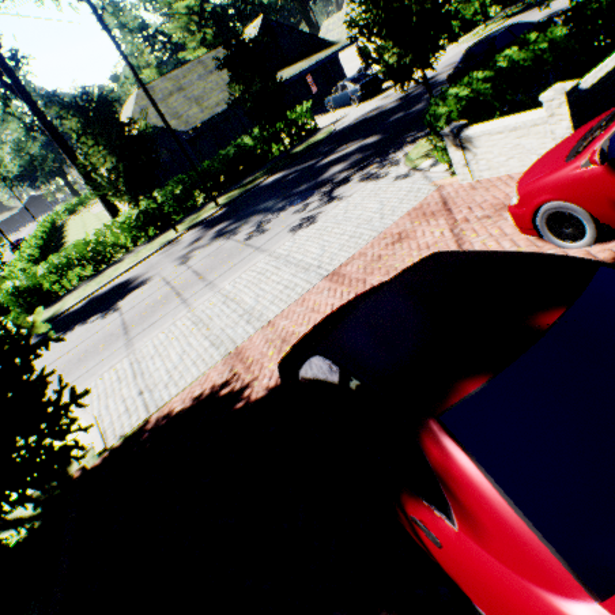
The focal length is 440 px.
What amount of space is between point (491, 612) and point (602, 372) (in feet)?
3.68

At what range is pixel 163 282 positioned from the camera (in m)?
15.4

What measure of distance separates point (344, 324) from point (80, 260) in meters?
21.6

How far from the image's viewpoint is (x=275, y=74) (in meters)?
20.1

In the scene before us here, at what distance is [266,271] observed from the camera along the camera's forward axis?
11.5 meters

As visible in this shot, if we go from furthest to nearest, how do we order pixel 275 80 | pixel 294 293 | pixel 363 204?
pixel 275 80 → pixel 363 204 → pixel 294 293

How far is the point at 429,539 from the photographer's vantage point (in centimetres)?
227

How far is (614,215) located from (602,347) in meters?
3.50

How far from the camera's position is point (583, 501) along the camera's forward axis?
1.64 m

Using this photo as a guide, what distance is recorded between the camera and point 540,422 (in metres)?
1.84

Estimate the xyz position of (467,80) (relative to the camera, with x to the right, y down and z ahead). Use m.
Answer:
(4.23, -6.06, 10.96)

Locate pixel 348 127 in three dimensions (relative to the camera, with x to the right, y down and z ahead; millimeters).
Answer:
(2171, -9636, 22176)

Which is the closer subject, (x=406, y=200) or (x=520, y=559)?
(x=520, y=559)

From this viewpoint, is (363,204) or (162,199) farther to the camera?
(162,199)

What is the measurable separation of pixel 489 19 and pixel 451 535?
122 ft

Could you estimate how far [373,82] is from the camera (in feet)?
82.7

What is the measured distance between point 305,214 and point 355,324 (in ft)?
37.1

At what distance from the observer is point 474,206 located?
8.34 meters

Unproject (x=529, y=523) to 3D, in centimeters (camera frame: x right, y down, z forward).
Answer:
(83, 79, 168)

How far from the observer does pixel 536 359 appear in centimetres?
201

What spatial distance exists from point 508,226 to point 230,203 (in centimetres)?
1610

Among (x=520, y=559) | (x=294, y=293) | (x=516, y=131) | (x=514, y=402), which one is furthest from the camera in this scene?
(x=294, y=293)

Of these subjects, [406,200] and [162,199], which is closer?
[406,200]
